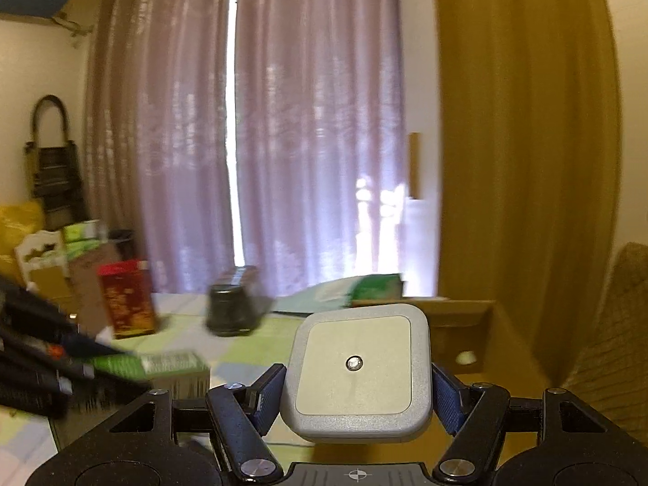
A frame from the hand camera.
Please tell me the depth of the square white plastic night light as seen from the camera. [mm] Just the number.
=> 124
Set the gripper width for the square white plastic night light: how wide is it? [mm] Just the number.
=> 55
